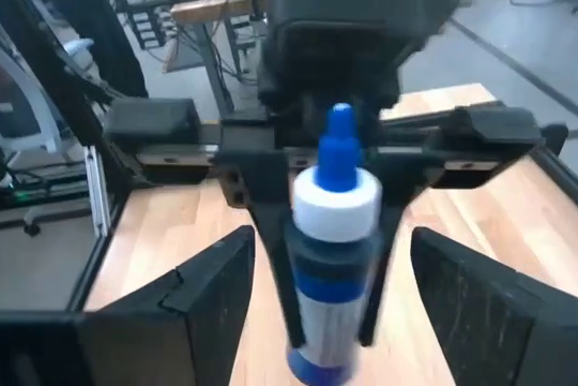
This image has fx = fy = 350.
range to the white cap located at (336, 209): 101 mm
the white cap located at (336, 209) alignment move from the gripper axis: right by 0 mm / up by 16 mm
